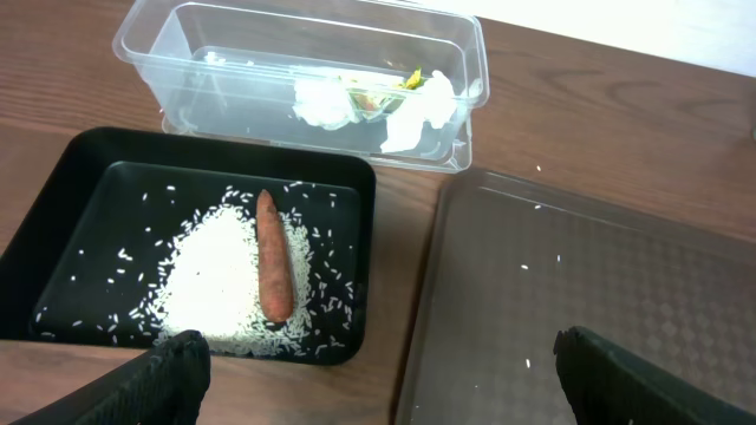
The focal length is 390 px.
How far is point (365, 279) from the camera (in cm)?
33.1
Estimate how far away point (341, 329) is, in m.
0.319
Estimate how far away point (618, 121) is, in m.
0.495
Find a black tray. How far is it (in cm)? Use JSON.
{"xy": [90, 214], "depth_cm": 34.0}
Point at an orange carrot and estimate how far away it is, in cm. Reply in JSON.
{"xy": [277, 289], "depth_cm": 30.2}
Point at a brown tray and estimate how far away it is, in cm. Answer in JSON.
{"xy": [633, 276], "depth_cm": 38.0}
